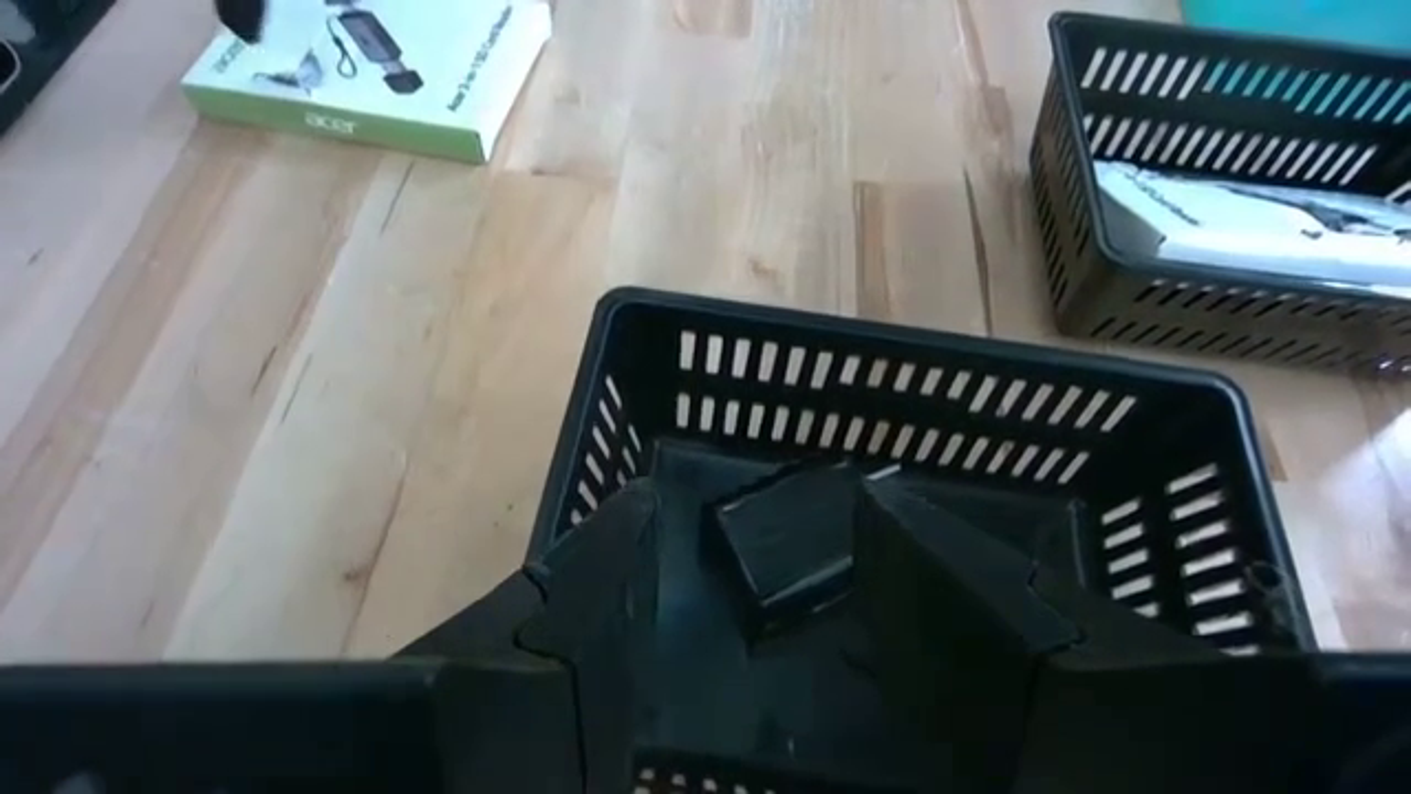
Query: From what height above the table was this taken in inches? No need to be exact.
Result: The lens's height over the table is 8 inches.
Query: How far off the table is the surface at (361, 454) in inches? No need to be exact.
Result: The surface at (361, 454) is 0 inches above the table.
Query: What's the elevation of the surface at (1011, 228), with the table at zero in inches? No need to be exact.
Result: Measured up from the table, the surface at (1011, 228) is at 0 inches.
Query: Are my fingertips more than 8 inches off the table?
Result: no
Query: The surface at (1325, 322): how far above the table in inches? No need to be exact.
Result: Measured up from the table, the surface at (1325, 322) is at 1 inch.
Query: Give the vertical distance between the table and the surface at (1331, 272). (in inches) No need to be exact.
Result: The surface at (1331, 272) is 2 inches above the table.
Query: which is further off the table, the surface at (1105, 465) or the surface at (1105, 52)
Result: The one that's higher is the surface at (1105, 52).
